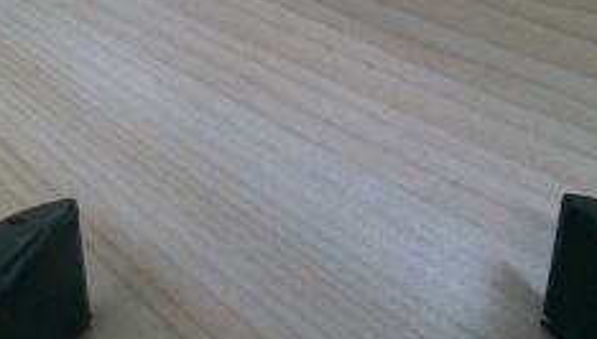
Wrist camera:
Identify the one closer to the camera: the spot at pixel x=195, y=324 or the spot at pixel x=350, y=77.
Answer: spot at pixel x=195, y=324
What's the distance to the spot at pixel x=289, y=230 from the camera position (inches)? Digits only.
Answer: 4.2
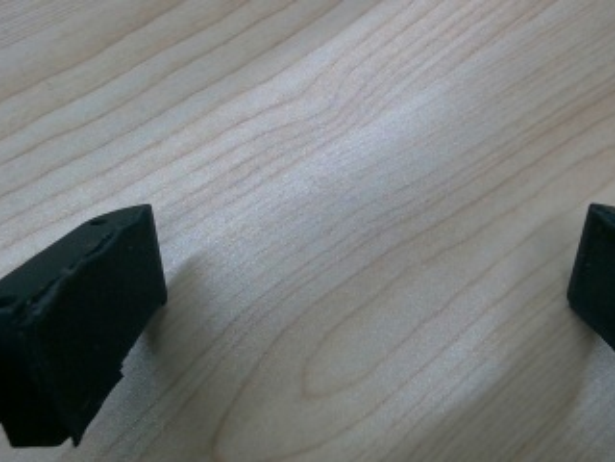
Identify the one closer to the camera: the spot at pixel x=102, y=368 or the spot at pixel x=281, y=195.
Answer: spot at pixel x=102, y=368
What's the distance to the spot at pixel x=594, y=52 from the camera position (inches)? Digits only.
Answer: 4.6
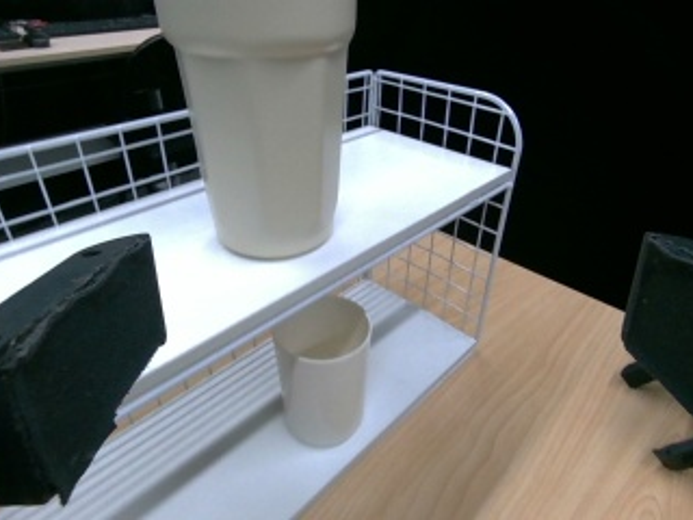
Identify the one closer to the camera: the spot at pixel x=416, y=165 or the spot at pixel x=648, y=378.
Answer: spot at pixel x=416, y=165
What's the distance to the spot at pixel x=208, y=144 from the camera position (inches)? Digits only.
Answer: 8.9
